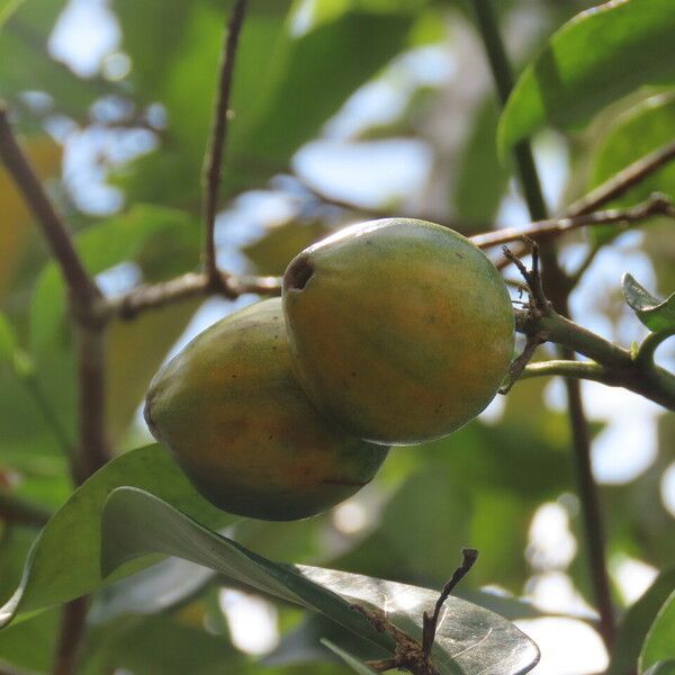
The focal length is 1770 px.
The estimated distance from the glossy leaf at pixel (314, 586) to the yellow-green fruit at pixel (253, 424) is 31 mm.
The glossy leaf at pixel (314, 586) appears at a camera distance of 316 mm.
From the viewpoint of this photo, the yellow-green fruit at pixel (253, 424) is 316 mm away.
